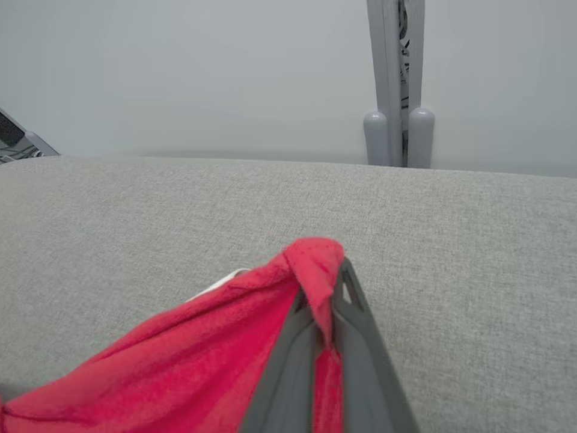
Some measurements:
Question: How far is the surface at (547,124) from where the picture was taken? Measure in millimeters. Roughly is fine. Answer in JSON.
Answer: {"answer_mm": 378}

Question: Figure out whether the surface at (302,106) or the surface at (333,178) is nearer the camera. Answer in JSON.
Answer: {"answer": "surface at (333,178)"}

Question: Checking: how far is the surface at (250,20) from my camera right now? Measure in millimeters. Roughly is fine. Answer in JSON.
Answer: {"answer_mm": 434}

Question: What's the as-the-crow-flies distance from the surface at (250,20) to the surface at (333,178)? Measure in millimeters. Roughly is fine. Answer in JSON.
Answer: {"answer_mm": 320}

Question: What depth would a depth sensor at the camera report for the surface at (436,110)? Measure in millimeters. Roughly is fine. Answer in JSON.
Answer: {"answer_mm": 437}

